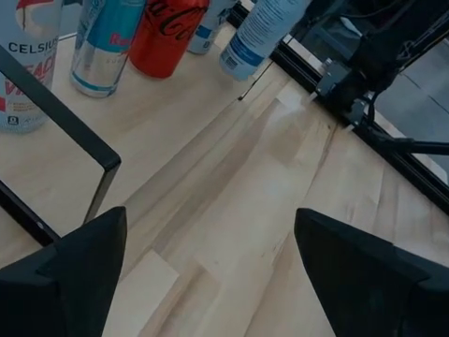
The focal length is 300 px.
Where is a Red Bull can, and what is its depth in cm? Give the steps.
Pixel: (109, 18)
Edges: (77, 34), (127, 51)
Apparent size = sqrt((127 - 77)^2 + (51 - 34)^2) = 53 px
Actual size ≈ 4.9 cm
Depth = focal length * actual size / apparent size = 300 * 4.9 / 53 = 27.7 cm
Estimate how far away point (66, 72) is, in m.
0.335
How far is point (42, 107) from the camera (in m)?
0.143
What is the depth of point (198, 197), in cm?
38.6
